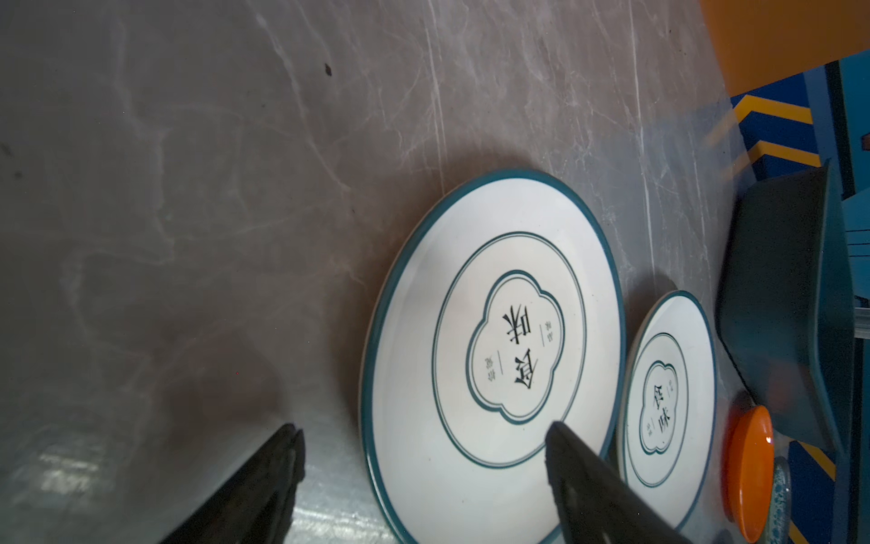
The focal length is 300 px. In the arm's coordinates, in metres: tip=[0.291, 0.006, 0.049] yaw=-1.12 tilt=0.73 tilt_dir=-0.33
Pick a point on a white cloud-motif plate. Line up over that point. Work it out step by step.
White cloud-motif plate: at (494, 356)
Where the gripper would land: (388, 414)
Offset right in the image ≈ 0.065 m
Offset up in the image ≈ 0.010 m
Image right, in the arm's axes = (cos(yaw), sin(yaw)) = (cos(-1.12), sin(-1.12)) = (0.436, -0.900)
Image up, in the arm's axes = (-sin(yaw), cos(yaw)) = (0.900, 0.436)
Move = offset right × image right + offset up × image up = 0.065 × (0.436, -0.900) + 0.010 × (0.900, 0.436) = (0.037, -0.054) m
New position = tip + move = (0.291, 0.006) + (0.037, -0.054) = (0.328, -0.048) m
Distance to move = √(0.037² + (-0.054)²) = 0.065 m
Lined up to begin with (within 0.02 m)? 0.065 ≥ 0.02, so no
